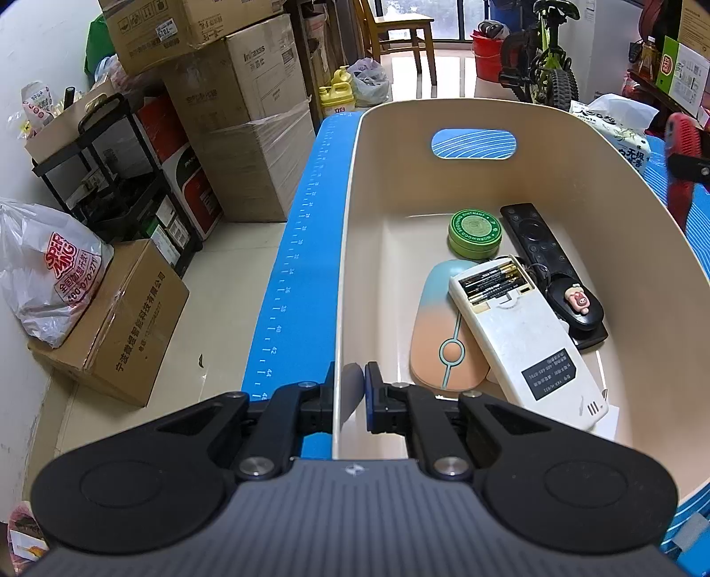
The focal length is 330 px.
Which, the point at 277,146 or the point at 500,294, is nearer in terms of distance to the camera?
the point at 500,294

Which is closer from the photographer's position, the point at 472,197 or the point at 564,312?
the point at 564,312

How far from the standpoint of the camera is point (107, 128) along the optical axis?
56.9cm

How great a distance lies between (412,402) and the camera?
88 mm

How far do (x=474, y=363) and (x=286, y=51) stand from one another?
104.9cm

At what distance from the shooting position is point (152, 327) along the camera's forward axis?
0.755 metres

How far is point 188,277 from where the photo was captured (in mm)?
971

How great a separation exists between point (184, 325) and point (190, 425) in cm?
90.6

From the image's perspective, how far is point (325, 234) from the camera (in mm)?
318

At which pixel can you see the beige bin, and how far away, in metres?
(577, 177), 0.234 metres

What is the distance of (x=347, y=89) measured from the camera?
4.076 ft

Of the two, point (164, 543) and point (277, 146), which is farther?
point (277, 146)

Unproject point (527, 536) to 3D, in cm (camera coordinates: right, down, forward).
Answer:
(2.8, 4.0, 3.7)

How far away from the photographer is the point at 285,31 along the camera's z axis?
2.577ft

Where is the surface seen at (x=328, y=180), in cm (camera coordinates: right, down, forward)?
(-3.2, -12.9, 37.5)

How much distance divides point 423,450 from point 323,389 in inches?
1.73

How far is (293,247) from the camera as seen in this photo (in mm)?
316

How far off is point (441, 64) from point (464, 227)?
2.409 meters
